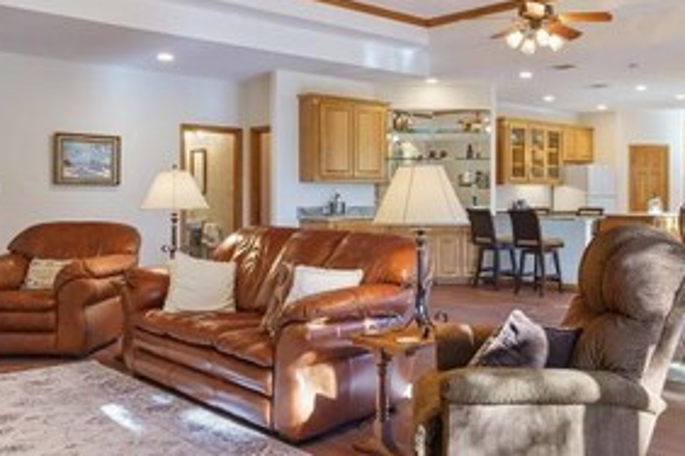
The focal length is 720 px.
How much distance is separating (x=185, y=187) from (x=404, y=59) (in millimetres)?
3289

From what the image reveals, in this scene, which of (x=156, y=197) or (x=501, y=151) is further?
(x=501, y=151)

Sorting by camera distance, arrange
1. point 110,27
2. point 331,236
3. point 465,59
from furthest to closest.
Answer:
point 465,59 → point 110,27 → point 331,236

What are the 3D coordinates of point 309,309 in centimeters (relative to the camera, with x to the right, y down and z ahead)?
(-12, 37, 349)

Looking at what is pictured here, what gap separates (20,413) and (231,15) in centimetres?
422

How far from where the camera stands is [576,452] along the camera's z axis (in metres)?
2.26

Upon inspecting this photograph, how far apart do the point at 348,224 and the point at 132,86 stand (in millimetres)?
2967

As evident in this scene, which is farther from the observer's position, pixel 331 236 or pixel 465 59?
pixel 465 59

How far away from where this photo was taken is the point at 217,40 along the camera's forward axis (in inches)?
282

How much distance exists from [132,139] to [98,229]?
3.26 meters

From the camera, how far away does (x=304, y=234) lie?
4618mm

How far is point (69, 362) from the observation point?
17.9 ft

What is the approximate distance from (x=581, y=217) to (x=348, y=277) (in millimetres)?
5659

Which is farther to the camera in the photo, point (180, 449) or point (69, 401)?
point (69, 401)

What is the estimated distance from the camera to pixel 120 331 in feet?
18.8

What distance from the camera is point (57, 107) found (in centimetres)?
872

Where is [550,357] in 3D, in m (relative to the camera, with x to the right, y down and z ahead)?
(0.76, 0.47, 2.54)

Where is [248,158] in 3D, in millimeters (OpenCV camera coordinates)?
(-1124, -920, 9933)

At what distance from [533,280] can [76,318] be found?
5.50m

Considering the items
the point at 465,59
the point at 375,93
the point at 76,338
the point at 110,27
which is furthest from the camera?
the point at 375,93

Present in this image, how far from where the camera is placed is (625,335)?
2.36m

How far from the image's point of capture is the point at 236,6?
685cm

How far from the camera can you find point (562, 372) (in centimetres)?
227
